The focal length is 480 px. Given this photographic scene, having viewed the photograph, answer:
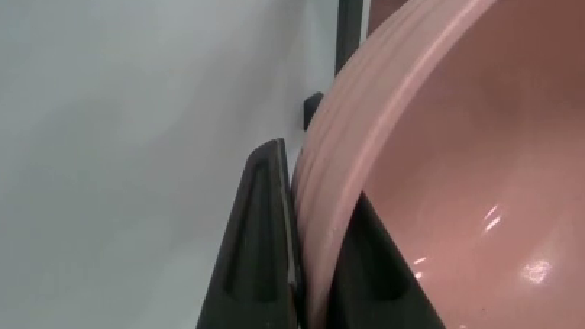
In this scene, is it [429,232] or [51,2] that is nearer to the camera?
[51,2]

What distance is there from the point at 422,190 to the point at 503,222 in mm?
33

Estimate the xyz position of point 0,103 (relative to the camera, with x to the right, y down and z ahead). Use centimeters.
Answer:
(-7.4, -1.6, 11.5)

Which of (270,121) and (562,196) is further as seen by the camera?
(270,121)

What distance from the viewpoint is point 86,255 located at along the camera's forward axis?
16.8 centimetres

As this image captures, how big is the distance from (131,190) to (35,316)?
61 millimetres

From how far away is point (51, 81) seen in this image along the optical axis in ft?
0.399

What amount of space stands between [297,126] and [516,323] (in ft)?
0.396

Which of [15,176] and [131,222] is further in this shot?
[131,222]

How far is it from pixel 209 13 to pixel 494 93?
0.090 meters

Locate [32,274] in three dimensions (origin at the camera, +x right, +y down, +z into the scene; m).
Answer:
(-0.090, 0.038, 0.155)

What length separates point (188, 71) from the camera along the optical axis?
6.12 inches

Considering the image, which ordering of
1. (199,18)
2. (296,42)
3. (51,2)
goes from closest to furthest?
(51,2), (199,18), (296,42)

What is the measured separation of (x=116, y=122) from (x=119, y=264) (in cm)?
6.9

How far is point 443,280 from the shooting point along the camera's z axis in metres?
0.160

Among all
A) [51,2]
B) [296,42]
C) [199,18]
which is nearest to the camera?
[51,2]

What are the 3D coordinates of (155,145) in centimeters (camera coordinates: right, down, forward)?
(-4.8, -0.7, 16.3)

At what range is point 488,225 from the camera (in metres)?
0.161

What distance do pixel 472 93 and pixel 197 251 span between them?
141mm

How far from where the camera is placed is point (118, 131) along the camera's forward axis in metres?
0.147

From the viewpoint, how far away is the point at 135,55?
0.136m

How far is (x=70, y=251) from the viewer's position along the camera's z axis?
0.162m

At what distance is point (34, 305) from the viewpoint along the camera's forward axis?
0.163 meters
